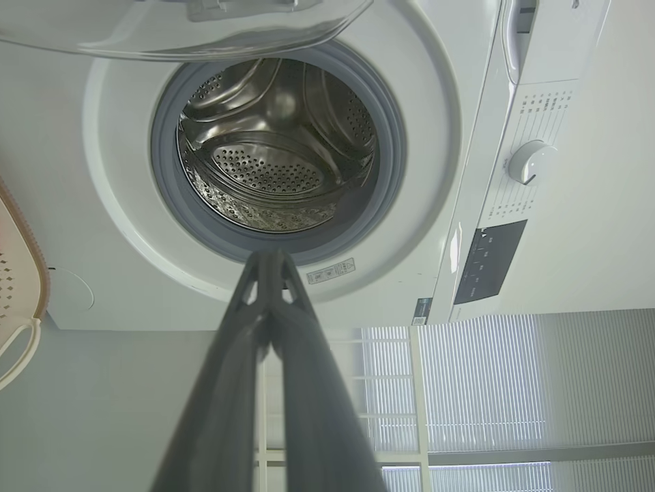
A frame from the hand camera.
Which of the machine located at (450,137) and the point at (140,62) is at the greater distance from the camera?
(A) the machine located at (450,137)
(B) the point at (140,62)
Answer:
A
Which of the point at (110,64) and the point at (399,178) is at the greater distance from the camera?
(A) the point at (110,64)
(B) the point at (399,178)
Answer:
B
Which of the point at (221,43) and the point at (525,227) is at the greater distance from the camera?
(A) the point at (221,43)
(B) the point at (525,227)
Answer:
B
Which of the point at (92,102) and the point at (31,375) is at the greater distance from the camera?
(A) the point at (31,375)
(B) the point at (92,102)
Answer:
A
Next, the distance between the machine located at (450,137) and the point at (92,102).
(A) 44.7 cm
(B) 75.2 cm
Answer:
A
Between the point at (399,178) and the point at (221,43), how far is it?
(A) 18.0 cm
(B) 28.0 cm
Answer:
B
Distance from the point at (110,64) to the point at (525,227)?
(A) 91.8 cm
(B) 61.6 cm
Answer:
B
